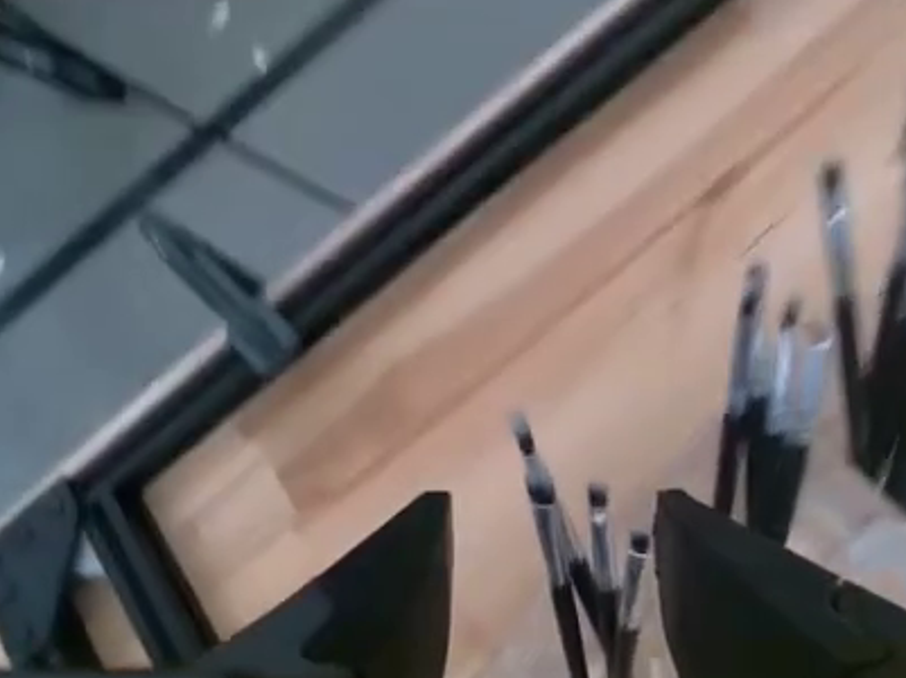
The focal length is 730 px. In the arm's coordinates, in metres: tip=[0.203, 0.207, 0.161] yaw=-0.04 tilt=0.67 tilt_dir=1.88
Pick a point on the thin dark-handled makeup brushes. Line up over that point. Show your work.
Thin dark-handled makeup brushes: at (769, 407)
Going straight down, the gripper lands at: (644, 578)
Gap right in the image ≈ 0.041 m
Gap up in the image ≈ 0.039 m
Image right, in the arm's axes = (cos(yaw), sin(yaw)) = (cos(-0.04), sin(-0.04)) = (0.999, -0.040)
Image up, in the arm's axes = (-sin(yaw), cos(yaw)) = (0.040, 0.999)
Move = gap right * image right + gap up * image up = 0.041 * (0.999, -0.040) + 0.039 * (0.040, 0.999) = (0.043, 0.037) m
Goal = tip + move = (0.203, 0.207) + (0.043, 0.037) = (0.246, 0.244) m
Distance to move = sqrt(0.043^2 + 0.037^2) = 0.057 m
Lined up to begin with (within 0.02 m)? 0.057 >= 0.02, so no
